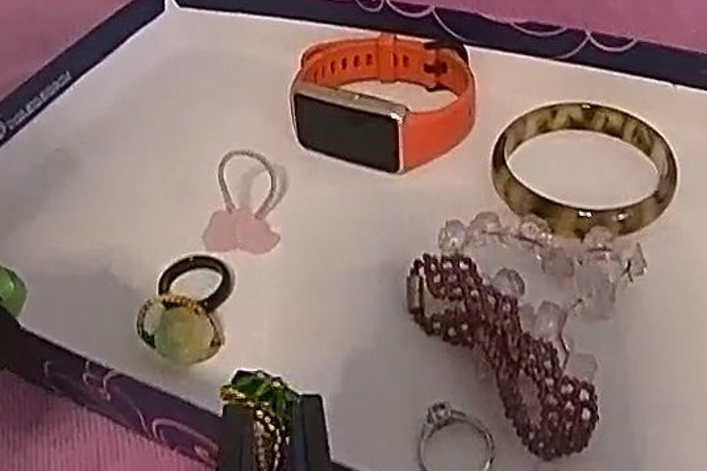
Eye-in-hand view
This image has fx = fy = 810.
Question: I need the width of the orange watch at pixel <342, 123>. I need it in inches.
Answer: Around 2.5in

